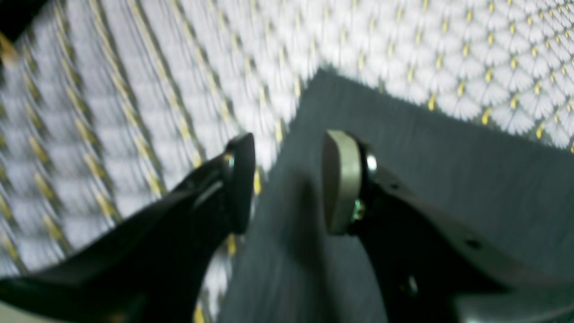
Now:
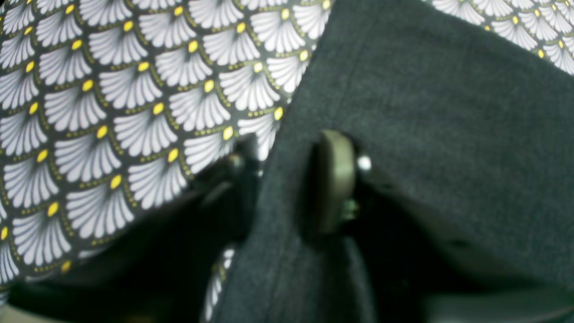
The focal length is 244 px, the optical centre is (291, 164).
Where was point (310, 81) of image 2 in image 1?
[287, 146]
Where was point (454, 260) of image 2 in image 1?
on the gripper
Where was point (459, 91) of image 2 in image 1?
[417, 149]
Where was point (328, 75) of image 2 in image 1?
[302, 140]
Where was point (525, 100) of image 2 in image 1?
[475, 154]
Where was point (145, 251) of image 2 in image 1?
on the gripper
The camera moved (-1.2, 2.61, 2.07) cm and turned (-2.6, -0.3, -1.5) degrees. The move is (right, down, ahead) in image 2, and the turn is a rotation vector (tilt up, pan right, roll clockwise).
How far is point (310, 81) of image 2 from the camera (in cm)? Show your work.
Same point in image 1: (287, 146)
Lens distortion: small
Corrected for the turn = (287, 146) rotated by (2.6, 0.3, 1.5) degrees = (289, 135)
Parallax in y = 135 - 81 = 54 px
Pixels from centre = 135 - 164 = -29 px
Depth = (focal length * move down - pixels from centre * move ahead) / parallax = (244 * 2.61 - (-29) * 2.07) / 54 = (636.84 - (-60.03)) / 54 = 696.87 / 54 = 12.9 cm
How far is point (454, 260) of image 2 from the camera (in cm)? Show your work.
Same point in image 1: it moves with the camera, so can't triangulate
Depth ≈ 5.3 cm
